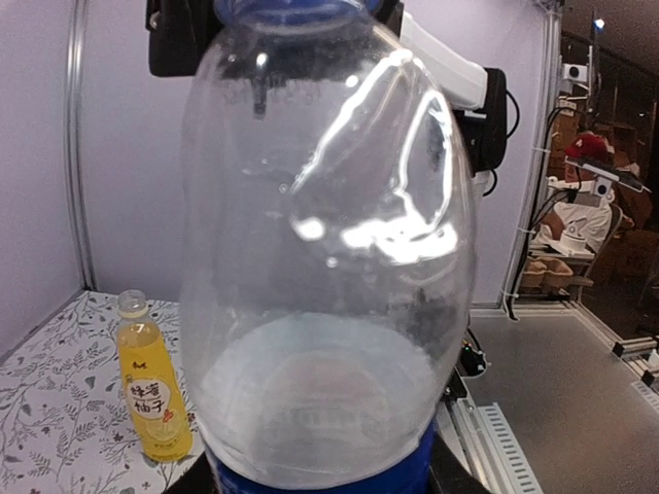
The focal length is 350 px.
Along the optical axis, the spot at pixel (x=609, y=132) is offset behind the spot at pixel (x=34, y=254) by 2.508 m.
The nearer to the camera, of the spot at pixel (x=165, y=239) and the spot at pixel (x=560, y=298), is the spot at pixel (x=165, y=239).
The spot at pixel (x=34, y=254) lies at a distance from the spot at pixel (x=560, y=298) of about 1.298 m.
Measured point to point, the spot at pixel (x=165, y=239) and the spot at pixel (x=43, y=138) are 0.358 m apart.
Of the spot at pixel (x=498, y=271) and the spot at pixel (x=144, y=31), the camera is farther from the spot at pixel (x=498, y=271).
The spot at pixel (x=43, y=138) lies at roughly 0.544 m from the camera.
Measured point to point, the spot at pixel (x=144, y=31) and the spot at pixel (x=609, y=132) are 4.539 m apart.
